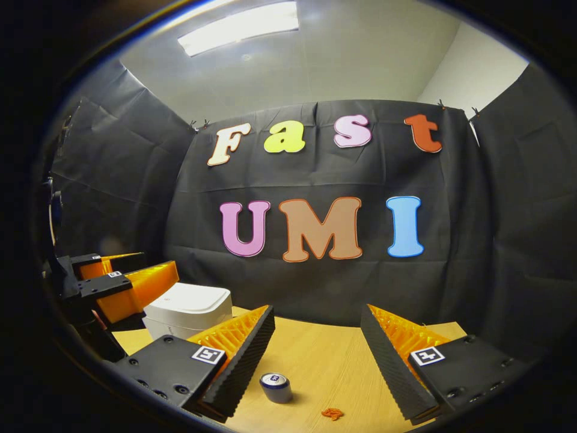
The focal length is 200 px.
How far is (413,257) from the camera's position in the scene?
0.669 metres

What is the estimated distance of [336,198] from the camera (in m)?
0.820

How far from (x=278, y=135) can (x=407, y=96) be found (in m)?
1.458

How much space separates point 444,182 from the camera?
2.287ft

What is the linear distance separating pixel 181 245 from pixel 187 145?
0.877 meters

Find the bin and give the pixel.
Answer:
(189, 310)

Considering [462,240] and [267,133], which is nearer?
[462,240]

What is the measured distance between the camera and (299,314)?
78.0 cm

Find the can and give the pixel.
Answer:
(276, 388)

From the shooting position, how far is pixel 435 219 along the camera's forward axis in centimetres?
67.2

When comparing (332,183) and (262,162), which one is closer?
(332,183)

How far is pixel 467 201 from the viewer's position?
0.627 metres

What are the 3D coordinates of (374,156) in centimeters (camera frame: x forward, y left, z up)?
(83.0, -39.0, 33.4)

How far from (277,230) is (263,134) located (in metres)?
0.677

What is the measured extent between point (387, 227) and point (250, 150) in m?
0.866

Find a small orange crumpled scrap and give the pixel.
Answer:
(332,413)

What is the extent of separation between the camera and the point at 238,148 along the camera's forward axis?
1119 millimetres

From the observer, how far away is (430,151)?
0.758 meters

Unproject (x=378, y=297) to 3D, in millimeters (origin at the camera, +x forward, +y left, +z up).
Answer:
(682, -364, -371)

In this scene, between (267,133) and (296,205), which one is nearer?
(296,205)
